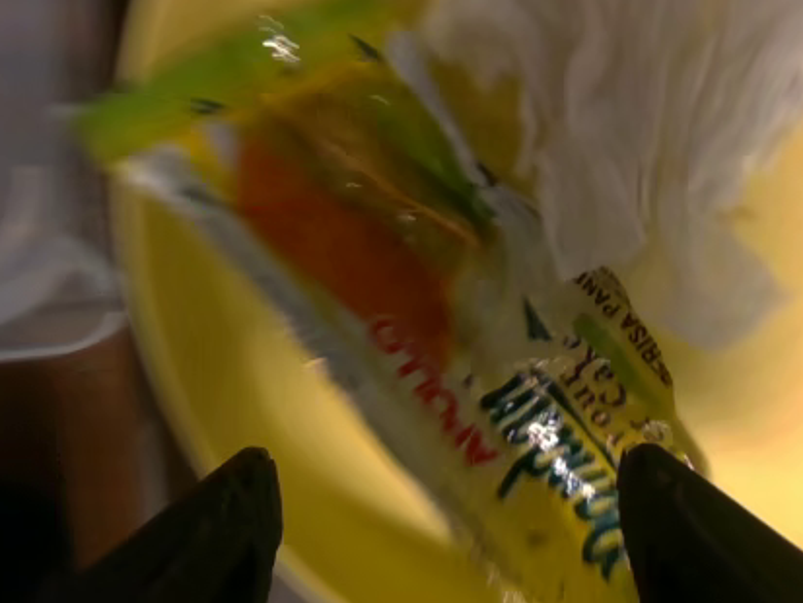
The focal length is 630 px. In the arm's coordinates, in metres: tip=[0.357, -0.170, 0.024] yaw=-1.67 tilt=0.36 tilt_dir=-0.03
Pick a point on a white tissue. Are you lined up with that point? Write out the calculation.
White tissue: pixel (648, 12)
Going straight down, the gripper lands at: (439, 460)
Gap right in the image ≈ 0.035 m
Gap up in the image ≈ 0.075 m
Image right, in the arm's axes = (cos(yaw), sin(yaw)) = (cos(-1.67), sin(-1.67)) = (-0.099, -0.995)
Image up, in the arm's axes = (-sin(yaw), cos(yaw)) = (0.995, -0.099)
Move = gap right * image right + gap up * image up = 0.035 * (-0.099, -0.995) + 0.075 * (0.995, -0.099) = (0.071, -0.042) m
New position = tip + move = (0.357, -0.170) + (0.071, -0.042) = (0.428, -0.212) m
Distance to move = sqrt(0.071^2 + (-0.042)^2) = 0.082 m
Lined up (within 0.02 m)? 0.082 >= 0.02, so no
